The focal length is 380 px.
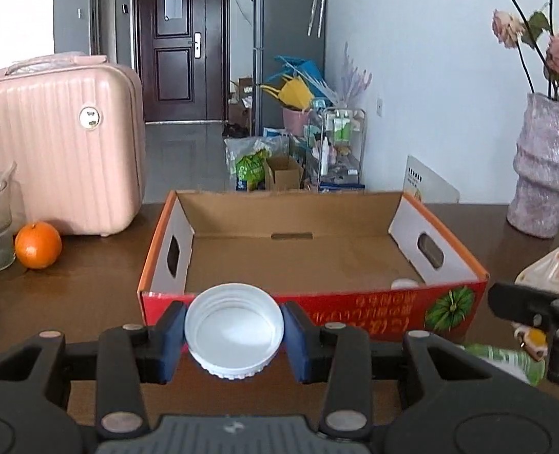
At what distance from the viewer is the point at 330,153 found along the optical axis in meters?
2.087

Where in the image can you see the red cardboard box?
(310,310)

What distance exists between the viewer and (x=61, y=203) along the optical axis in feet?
1.511

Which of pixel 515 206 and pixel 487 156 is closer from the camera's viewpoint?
pixel 515 206

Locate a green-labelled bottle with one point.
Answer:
(500, 359)

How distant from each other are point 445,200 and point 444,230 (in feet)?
3.110

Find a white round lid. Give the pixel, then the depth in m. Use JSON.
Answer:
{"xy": [234, 336], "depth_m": 0.138}

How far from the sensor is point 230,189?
9.116 ft

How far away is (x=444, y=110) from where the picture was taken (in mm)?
1278

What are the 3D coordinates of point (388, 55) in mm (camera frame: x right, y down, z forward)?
(557, -838, 1717)

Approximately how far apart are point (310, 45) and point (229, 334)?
306.4 cm

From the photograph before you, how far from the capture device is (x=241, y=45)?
4288mm

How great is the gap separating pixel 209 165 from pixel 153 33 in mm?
2199

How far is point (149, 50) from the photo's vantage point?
416.0 cm

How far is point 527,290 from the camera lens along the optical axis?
152 millimetres

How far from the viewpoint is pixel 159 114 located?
14.927 feet

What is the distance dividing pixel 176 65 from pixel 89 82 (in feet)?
14.486

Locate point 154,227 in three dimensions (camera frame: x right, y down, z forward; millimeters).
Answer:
(-181, 2, 540)

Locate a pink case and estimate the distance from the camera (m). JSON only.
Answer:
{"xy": [43, 151], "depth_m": 0.422}

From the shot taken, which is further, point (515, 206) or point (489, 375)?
point (515, 206)

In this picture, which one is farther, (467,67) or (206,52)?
(206,52)
